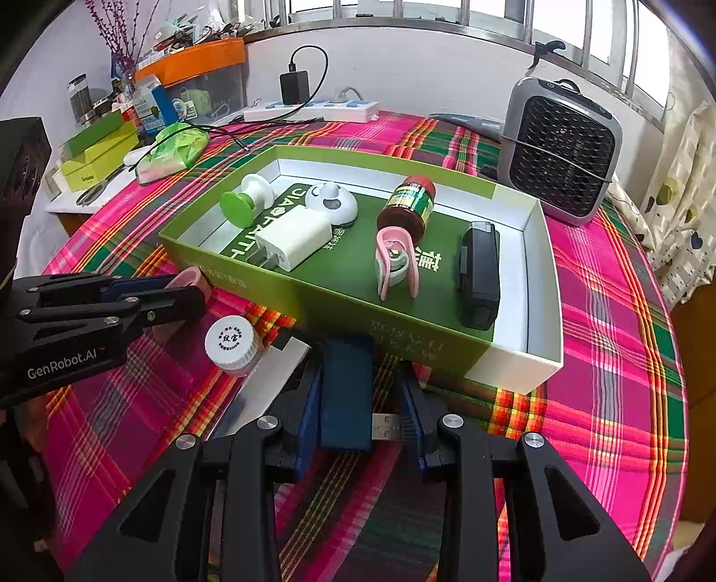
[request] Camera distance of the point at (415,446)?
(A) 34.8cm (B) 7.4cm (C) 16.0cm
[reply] (B) 7.4cm
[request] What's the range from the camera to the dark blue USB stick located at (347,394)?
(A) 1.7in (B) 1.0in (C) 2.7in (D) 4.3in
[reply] (D) 4.3in
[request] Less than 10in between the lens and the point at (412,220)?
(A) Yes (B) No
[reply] (A) Yes
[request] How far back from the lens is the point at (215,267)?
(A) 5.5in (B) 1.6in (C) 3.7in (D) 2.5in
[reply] (A) 5.5in
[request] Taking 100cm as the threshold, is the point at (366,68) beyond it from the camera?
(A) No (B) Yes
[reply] (A) No
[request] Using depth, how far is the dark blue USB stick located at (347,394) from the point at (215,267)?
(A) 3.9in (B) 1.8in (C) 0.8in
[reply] (A) 3.9in
